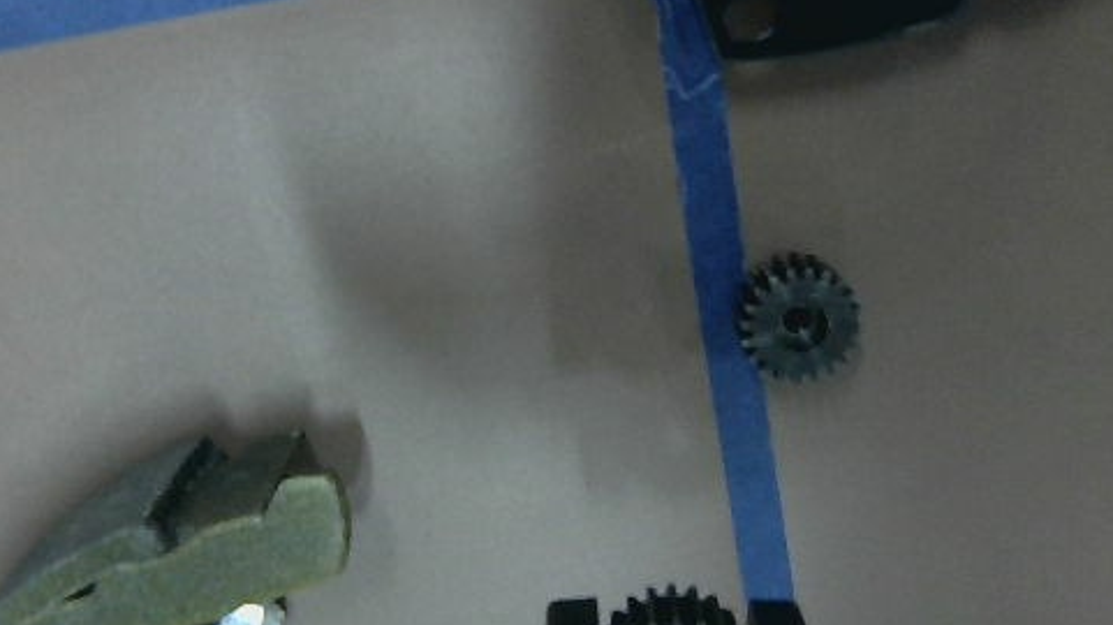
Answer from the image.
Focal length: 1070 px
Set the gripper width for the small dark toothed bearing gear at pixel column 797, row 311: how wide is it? 2.0 centimetres
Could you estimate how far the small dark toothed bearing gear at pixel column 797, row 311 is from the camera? 19.1 centimetres
